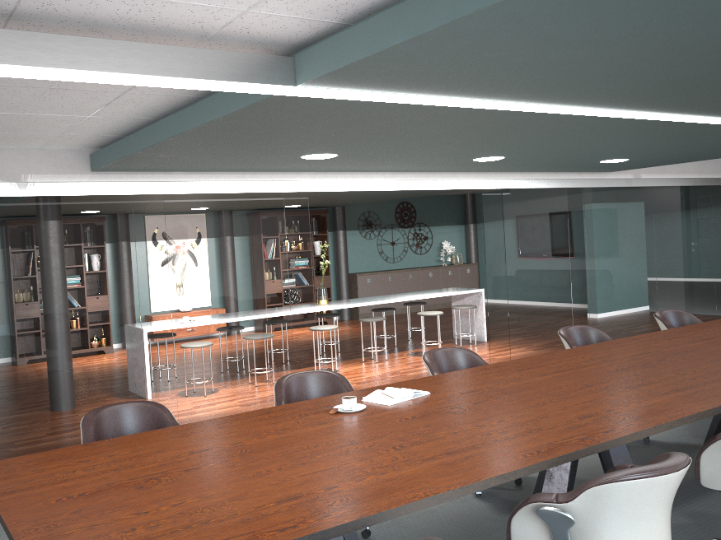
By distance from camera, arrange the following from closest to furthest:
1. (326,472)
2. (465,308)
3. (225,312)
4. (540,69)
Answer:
1. (326,472)
2. (540,69)
3. (225,312)
4. (465,308)

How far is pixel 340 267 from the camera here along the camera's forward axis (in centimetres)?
1310

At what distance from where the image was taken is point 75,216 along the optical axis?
16.7ft

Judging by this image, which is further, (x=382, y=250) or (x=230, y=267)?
(x=382, y=250)

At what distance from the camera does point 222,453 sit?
104 inches

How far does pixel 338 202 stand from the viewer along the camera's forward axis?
11.3 meters

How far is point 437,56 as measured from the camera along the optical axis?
236 cm

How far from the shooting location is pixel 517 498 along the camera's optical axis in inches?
158

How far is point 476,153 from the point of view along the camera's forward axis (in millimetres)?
5401

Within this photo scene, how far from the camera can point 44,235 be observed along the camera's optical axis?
497cm

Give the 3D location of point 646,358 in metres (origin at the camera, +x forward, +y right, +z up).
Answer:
(4.08, 1.57, -0.49)

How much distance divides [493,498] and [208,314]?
2674 millimetres

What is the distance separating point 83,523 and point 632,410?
2.10 m

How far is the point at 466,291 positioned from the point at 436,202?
541 centimetres

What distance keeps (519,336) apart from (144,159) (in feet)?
14.9

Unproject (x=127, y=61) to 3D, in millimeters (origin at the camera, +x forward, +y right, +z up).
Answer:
(2315, -748, 670)

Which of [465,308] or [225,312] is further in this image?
[465,308]

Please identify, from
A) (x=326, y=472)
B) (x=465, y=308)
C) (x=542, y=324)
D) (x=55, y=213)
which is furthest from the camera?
(x=465, y=308)

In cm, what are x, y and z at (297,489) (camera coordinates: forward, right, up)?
(223, -19, -67)

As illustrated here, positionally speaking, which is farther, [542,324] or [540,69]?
[542,324]

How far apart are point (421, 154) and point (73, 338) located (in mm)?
2786

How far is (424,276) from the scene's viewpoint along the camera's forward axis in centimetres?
1397

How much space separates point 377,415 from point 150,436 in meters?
0.94
